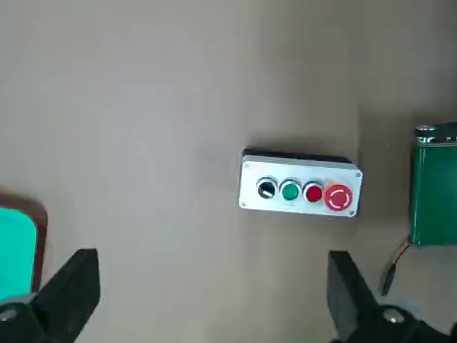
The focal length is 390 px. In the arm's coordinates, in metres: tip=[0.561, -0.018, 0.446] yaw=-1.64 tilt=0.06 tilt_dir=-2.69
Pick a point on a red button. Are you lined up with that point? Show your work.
Red button: at (338, 195)
Where the gripper would land: (227, 111)
Gap right in the image ≈ 0.153 m
Gap up in the image ≈ -0.107 m
Image right, in the arm's axes = (cos(yaw), sin(yaw)) = (cos(-1.64), sin(-1.64)) = (-0.069, -0.998)
Image up, in the arm's axes = (-sin(yaw), cos(yaw)) = (0.998, -0.069)
Move = gap right × image right + gap up × image up = 0.153 × (-0.069, -0.998) + (-0.107) × (0.998, -0.069) = (-0.117, -0.145) m
New position = tip + move = (0.561, -0.018) + (-0.117, -0.145) = (0.444, -0.163) m
Distance to move = √((-0.117)² + (-0.145)²) = 0.186 m
Lined up (within 0.02 m)? 0.186 ≥ 0.02, so no
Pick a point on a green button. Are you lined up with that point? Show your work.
Green button: at (289, 190)
Where the gripper would land: (227, 111)
Gap right in the image ≈ 0.086 m
Gap up in the image ≈ -0.102 m
Image right, in the arm's axes = (cos(yaw), sin(yaw)) = (cos(-1.64), sin(-1.64)) = (-0.069, -0.998)
Image up, in the arm's axes = (-sin(yaw), cos(yaw)) = (0.998, -0.069)
Move = gap right × image right + gap up × image up = 0.086 × (-0.069, -0.998) + (-0.102) × (0.998, -0.069) = (-0.108, -0.079) m
New position = tip + move = (0.561, -0.018) + (-0.108, -0.079) = (0.453, -0.097) m
Distance to move = √((-0.108)² + (-0.079)²) = 0.134 m
Lined up (within 0.02 m)? 0.134 ≥ 0.02, so no
